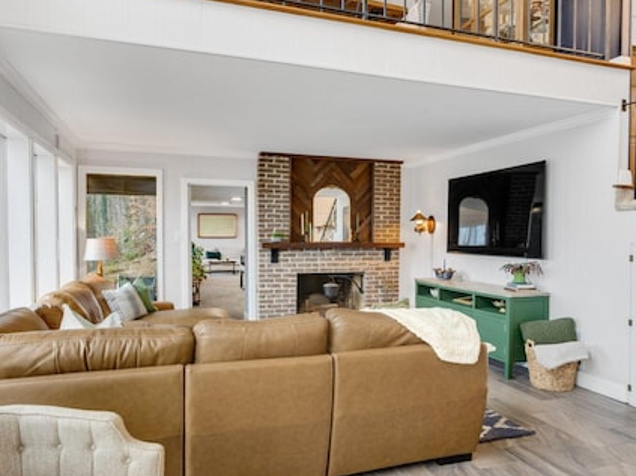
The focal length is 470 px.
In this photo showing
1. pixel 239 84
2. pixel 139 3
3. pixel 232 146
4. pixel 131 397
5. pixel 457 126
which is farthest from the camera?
pixel 232 146

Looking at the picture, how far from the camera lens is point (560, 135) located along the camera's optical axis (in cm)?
440

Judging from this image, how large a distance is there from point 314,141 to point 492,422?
3626 millimetres

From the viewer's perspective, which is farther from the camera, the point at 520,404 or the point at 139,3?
the point at 520,404

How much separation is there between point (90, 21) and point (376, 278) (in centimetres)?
526

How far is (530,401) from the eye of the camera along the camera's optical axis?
148 inches

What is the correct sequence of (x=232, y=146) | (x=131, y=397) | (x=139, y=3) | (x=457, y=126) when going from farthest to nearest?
(x=232, y=146)
(x=457, y=126)
(x=139, y=3)
(x=131, y=397)

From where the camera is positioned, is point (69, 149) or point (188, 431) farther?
point (69, 149)

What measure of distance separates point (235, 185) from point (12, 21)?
404 cm

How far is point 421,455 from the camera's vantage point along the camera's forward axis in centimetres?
257

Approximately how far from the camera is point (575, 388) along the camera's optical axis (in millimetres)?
4119

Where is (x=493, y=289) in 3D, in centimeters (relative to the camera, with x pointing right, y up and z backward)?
(183, -53, -487)

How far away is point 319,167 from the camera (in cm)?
677

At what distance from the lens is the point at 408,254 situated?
7126mm

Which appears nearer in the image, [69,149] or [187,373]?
[187,373]

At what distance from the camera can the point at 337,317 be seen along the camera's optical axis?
2446 mm

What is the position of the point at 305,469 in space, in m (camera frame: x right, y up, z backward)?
(-0.06, -1.16, -2.37)

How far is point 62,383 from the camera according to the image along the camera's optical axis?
6.44ft

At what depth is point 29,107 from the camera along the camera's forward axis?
3.66 meters

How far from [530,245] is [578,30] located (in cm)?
204

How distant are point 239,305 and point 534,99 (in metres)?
6.15

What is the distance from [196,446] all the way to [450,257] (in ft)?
15.2

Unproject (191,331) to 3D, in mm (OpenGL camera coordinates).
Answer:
(-602, -445, -2255)
